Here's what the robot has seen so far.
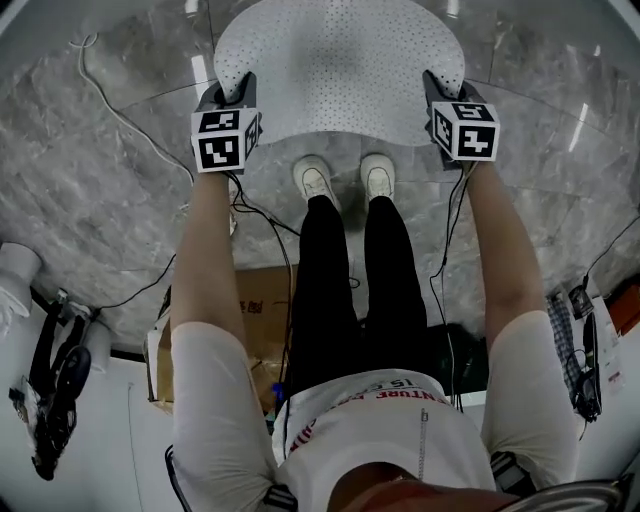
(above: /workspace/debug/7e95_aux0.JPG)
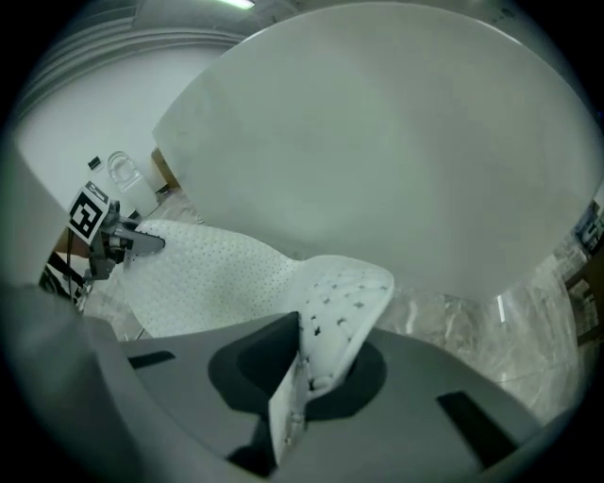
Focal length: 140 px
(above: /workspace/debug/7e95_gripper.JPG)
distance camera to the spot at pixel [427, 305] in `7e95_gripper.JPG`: 36 centimeters
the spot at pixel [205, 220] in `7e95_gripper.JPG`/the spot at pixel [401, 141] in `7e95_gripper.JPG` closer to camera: The spot at pixel [401, 141] in `7e95_gripper.JPG`
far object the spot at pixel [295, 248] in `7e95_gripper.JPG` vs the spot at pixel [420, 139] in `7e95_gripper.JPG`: The spot at pixel [295, 248] in `7e95_gripper.JPG`
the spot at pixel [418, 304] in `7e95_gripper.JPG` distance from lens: 37 centimeters
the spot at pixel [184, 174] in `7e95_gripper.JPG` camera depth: 52 centimeters
